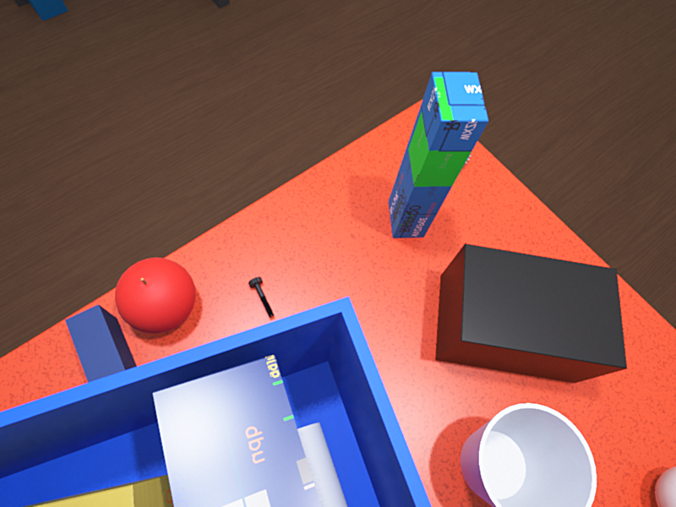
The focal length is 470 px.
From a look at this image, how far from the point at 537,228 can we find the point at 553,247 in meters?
0.027

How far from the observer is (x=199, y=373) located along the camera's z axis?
1.025ft

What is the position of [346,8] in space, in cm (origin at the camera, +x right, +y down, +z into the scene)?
(3.4, -102.6, 195.4)

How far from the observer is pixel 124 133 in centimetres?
162.5

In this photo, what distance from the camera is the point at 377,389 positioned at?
0.921 ft

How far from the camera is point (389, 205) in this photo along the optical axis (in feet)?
1.724

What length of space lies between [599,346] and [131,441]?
0.413 meters

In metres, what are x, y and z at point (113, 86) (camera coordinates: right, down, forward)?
(-0.820, -0.610, 1.704)

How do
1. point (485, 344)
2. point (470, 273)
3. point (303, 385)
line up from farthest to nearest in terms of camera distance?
1. point (303, 385)
2. point (470, 273)
3. point (485, 344)

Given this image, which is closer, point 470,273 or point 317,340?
point 317,340

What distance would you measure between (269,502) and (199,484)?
0.037m

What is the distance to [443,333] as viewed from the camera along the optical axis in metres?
0.448

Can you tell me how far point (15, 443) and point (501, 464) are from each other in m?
0.384

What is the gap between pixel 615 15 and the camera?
6.758 feet

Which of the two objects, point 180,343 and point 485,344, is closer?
point 485,344

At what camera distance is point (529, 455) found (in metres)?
0.419

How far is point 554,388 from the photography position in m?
0.460
